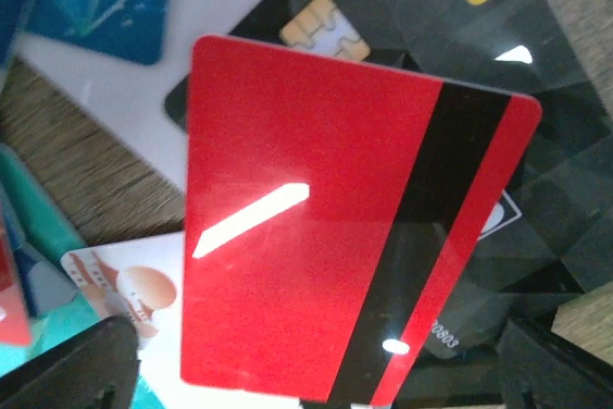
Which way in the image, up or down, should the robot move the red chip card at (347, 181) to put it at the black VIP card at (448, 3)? up
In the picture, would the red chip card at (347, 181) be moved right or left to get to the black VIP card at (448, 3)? right
